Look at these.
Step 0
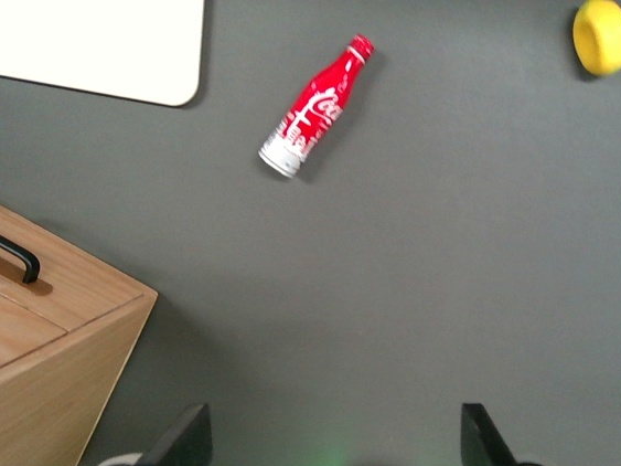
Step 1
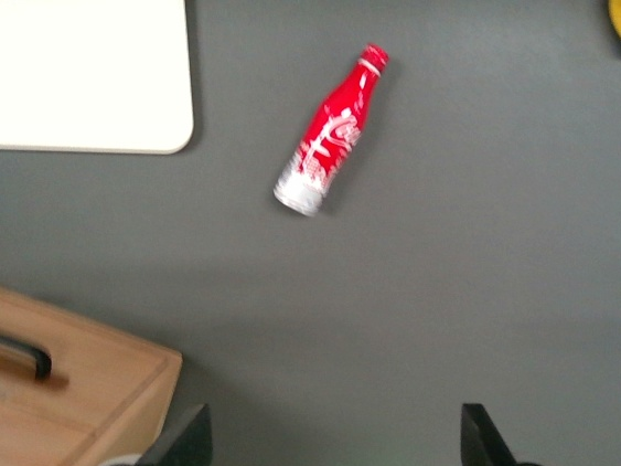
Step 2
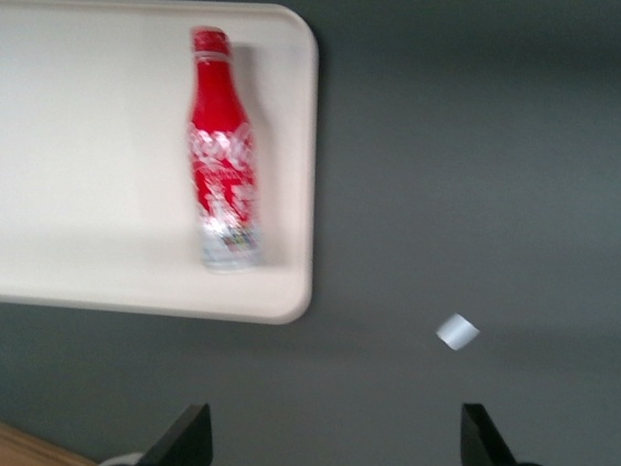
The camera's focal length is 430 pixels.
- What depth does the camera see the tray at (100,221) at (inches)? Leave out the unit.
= 15.4
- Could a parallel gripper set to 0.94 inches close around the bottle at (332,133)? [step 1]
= No
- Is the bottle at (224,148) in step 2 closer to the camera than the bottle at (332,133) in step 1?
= Yes
